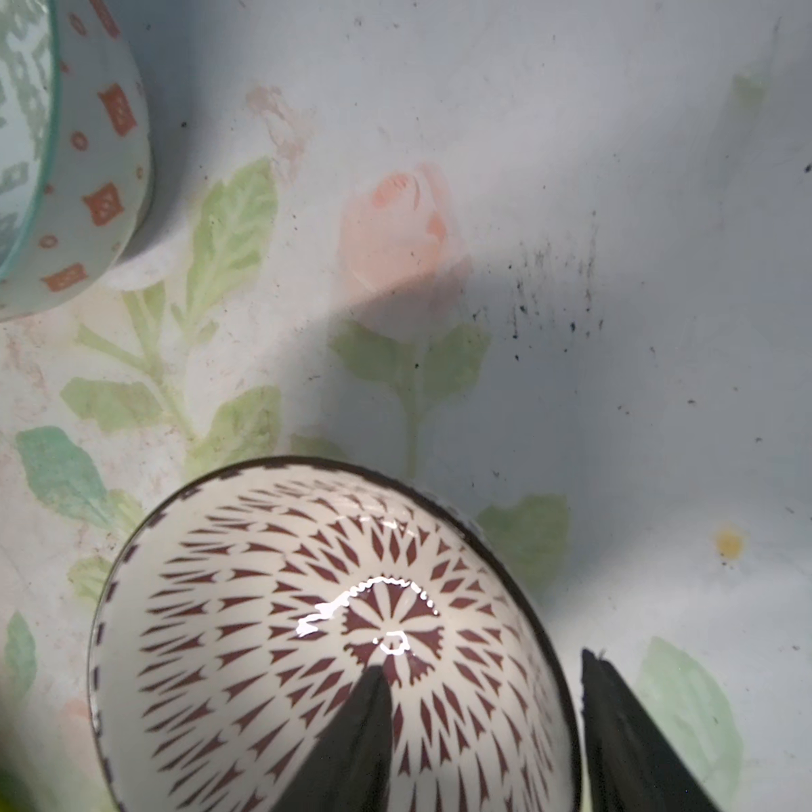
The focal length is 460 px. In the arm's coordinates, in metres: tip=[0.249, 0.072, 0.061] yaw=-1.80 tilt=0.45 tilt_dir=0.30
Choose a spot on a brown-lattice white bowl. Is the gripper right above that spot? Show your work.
Brown-lattice white bowl: at (295, 573)
Going straight down, the gripper lands at: (518, 575)
Gap right in the image ≈ -0.066 m
Gap up in the image ≈ 0.002 m
Image right, in the arm's axes = (cos(yaw), sin(yaw)) = (cos(-1.80), sin(-1.80)) = (-0.227, -0.974)
Image up, in the arm's axes = (-sin(yaw), cos(yaw)) = (0.974, -0.227)
Move = gap right · image right + gap up · image up = -0.066 · (-0.227, -0.974) + 0.002 · (0.974, -0.227) = (0.017, 0.064) m
Target = tip + move = (0.249, 0.072) + (0.017, 0.064) = (0.266, 0.136) m
Distance to move = √(0.017² + 0.064²) = 0.066 m
Lined up (within 0.02 m)? 0.066 ≥ 0.02, so no
